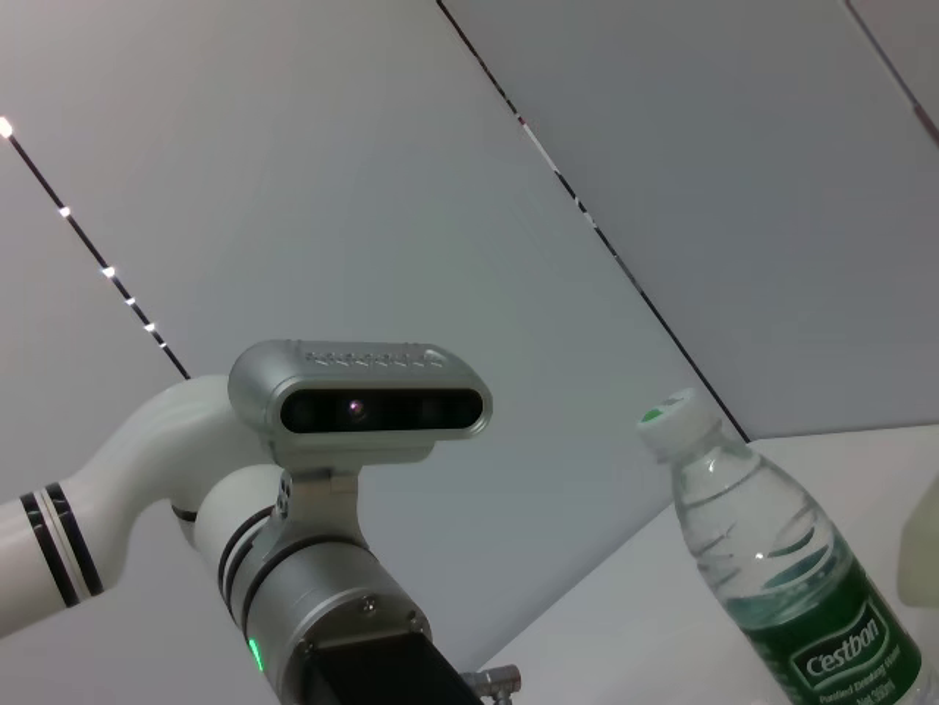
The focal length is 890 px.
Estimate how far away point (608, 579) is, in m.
0.804
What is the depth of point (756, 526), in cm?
37.7
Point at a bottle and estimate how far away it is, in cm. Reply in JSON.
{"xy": [763, 575], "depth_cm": 37.5}
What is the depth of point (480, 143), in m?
0.875
